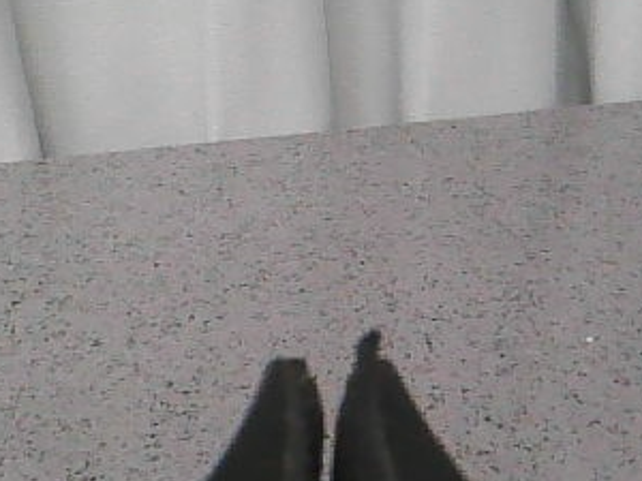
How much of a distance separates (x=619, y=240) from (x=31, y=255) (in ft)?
0.878

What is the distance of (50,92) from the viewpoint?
1.867 ft

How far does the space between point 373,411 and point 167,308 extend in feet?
1.162

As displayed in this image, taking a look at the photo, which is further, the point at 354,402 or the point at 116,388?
the point at 116,388

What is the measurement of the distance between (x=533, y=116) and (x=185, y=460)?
304 millimetres

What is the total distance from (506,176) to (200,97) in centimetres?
16.7

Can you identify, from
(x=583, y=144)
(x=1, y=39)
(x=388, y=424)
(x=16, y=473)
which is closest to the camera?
(x=388, y=424)

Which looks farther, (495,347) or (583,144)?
(583,144)

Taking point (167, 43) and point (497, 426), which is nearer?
point (497, 426)

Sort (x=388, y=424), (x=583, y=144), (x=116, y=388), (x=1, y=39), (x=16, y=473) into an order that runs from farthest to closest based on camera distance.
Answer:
(x=583, y=144) → (x=1, y=39) → (x=116, y=388) → (x=16, y=473) → (x=388, y=424)

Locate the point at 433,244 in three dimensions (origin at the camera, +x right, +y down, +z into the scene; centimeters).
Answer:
(5.1, 0.2, 48.4)

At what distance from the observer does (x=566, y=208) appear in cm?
50.7

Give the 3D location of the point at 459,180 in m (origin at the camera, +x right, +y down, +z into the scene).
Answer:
(0.069, -0.030, 0.529)

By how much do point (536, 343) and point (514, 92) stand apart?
0.207m

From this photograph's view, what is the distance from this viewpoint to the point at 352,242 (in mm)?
486

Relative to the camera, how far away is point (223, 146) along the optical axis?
0.564m

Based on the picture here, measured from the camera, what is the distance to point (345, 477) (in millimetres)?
99

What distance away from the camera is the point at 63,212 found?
51.0cm

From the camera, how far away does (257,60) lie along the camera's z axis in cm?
54.3

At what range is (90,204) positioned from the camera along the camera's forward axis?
0.517 meters

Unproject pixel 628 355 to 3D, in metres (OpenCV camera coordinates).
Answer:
(0.120, 0.045, 0.418)

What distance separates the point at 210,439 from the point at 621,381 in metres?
0.155

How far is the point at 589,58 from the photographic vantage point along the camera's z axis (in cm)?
60.1
